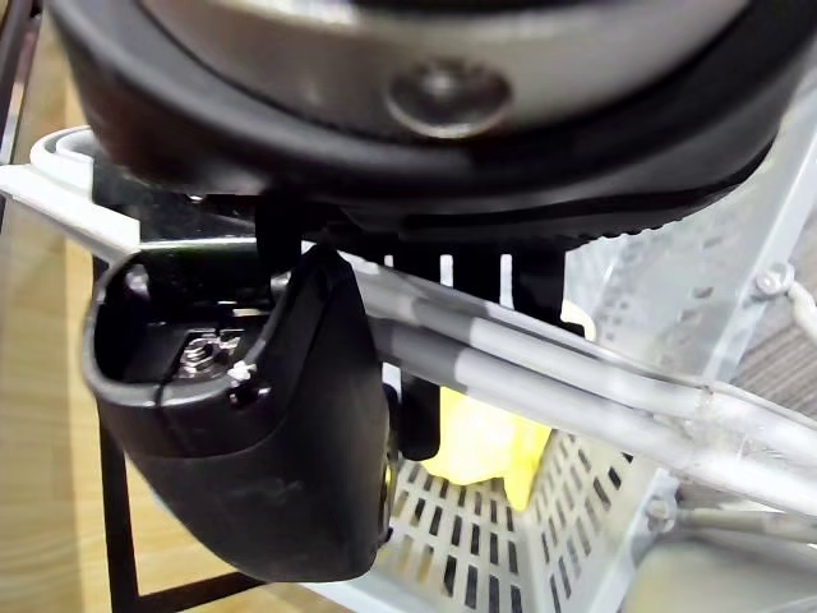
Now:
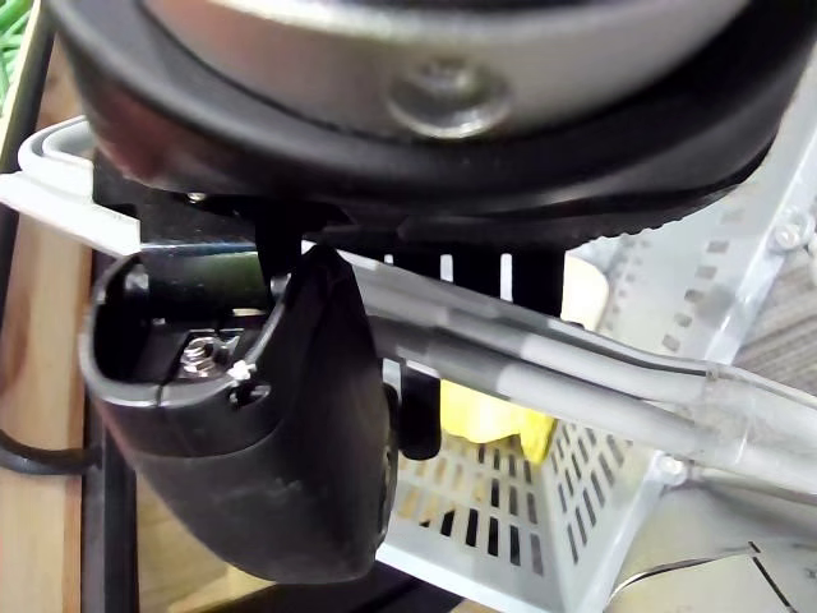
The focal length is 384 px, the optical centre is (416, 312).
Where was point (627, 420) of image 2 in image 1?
moved
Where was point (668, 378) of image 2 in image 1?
moved
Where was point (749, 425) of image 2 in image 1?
moved
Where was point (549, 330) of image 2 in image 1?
moved
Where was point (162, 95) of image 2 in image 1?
moved
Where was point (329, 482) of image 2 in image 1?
on the gripper
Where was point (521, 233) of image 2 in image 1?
on the gripper
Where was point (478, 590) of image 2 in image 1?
out of view
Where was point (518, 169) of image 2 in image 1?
on the gripper
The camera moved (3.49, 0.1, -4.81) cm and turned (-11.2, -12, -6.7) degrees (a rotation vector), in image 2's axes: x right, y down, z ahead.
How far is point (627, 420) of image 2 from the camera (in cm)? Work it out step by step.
Match in image 1: it moved, so can't triangulate
Depth by eye ≈ 8.0 cm
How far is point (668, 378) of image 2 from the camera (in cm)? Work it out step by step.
Match in image 1: it moved, so can't triangulate
Depth by eye ≈ 7.9 cm
